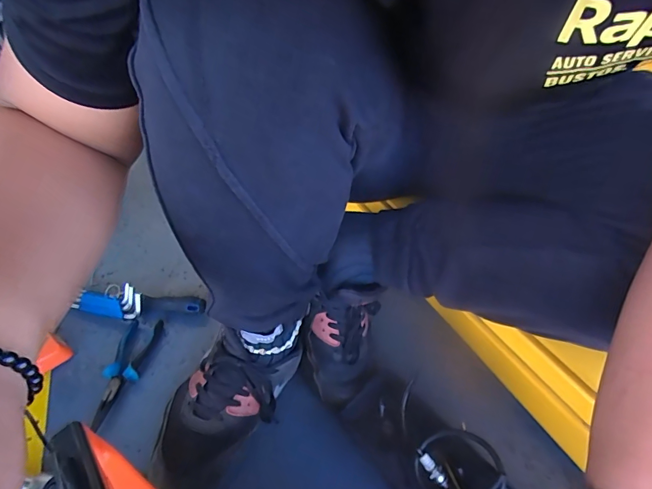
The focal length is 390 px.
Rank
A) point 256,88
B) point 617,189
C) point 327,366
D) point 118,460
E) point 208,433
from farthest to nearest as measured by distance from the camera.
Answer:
point 327,366
point 208,433
point 118,460
point 617,189
point 256,88

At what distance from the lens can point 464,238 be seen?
0.384 metres

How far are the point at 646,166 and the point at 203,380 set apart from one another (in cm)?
48.6

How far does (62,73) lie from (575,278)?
1.290 ft

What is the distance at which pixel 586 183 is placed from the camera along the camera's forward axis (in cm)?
33.8

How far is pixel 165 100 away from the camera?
0.210 metres

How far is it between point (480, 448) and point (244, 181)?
39.2 centimetres

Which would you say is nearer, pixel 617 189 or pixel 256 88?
pixel 256 88

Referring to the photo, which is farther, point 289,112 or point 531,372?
point 531,372

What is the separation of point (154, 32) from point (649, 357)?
0.311 meters

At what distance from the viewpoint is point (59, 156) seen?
0.933ft

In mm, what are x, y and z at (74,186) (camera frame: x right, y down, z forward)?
(-187, -43, 291)

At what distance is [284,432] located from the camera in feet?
1.601

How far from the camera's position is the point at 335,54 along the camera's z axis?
0.698 ft

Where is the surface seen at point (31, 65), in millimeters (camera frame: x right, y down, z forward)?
(-189, -115, 252)

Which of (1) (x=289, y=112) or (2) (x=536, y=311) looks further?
(2) (x=536, y=311)

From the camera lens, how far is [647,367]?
21.1 cm

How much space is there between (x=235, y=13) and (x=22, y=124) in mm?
203

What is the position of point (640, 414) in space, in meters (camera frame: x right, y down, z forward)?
(0.162, 0.088, 0.202)

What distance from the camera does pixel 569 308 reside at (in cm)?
31.7

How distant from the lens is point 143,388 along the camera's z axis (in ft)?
1.758

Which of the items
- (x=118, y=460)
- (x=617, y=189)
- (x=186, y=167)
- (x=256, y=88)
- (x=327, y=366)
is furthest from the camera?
(x=327, y=366)

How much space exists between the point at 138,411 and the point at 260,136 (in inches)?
17.90
